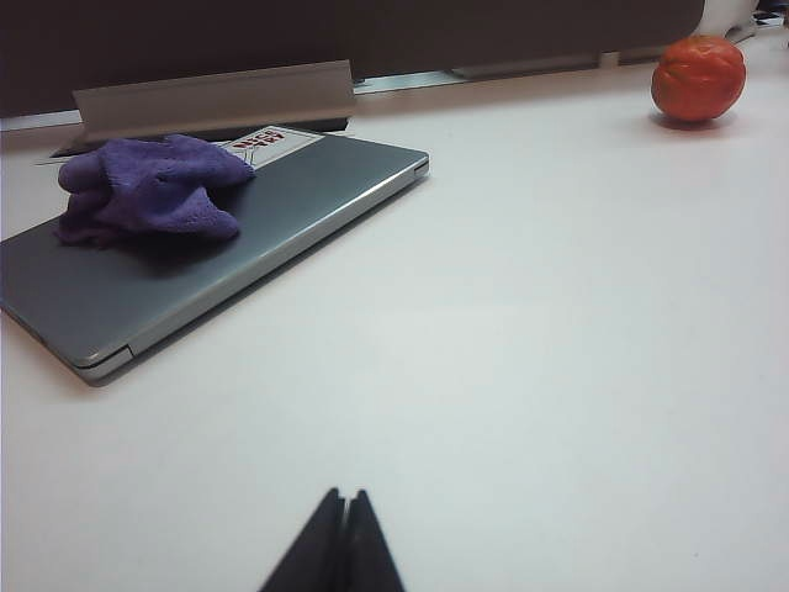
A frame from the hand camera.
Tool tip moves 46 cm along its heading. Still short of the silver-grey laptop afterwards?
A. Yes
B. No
B
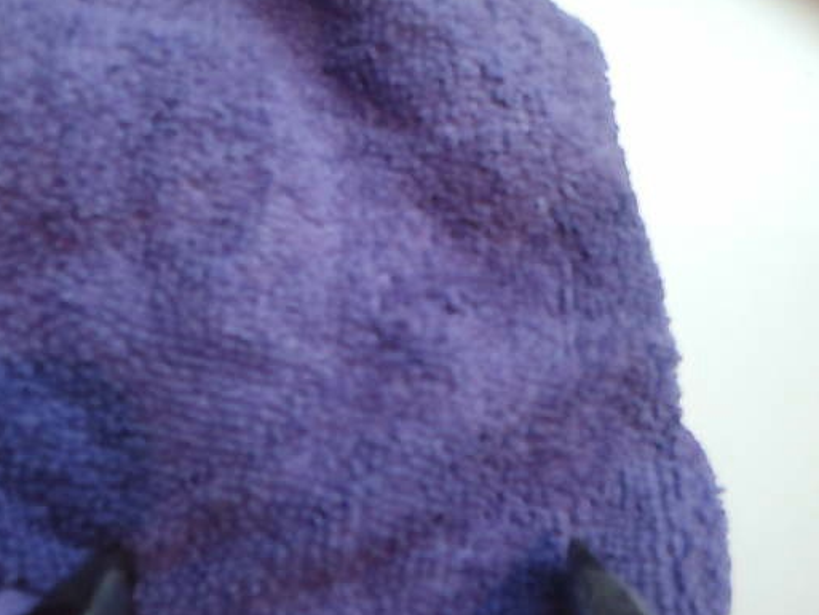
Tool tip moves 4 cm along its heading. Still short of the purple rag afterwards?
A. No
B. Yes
A
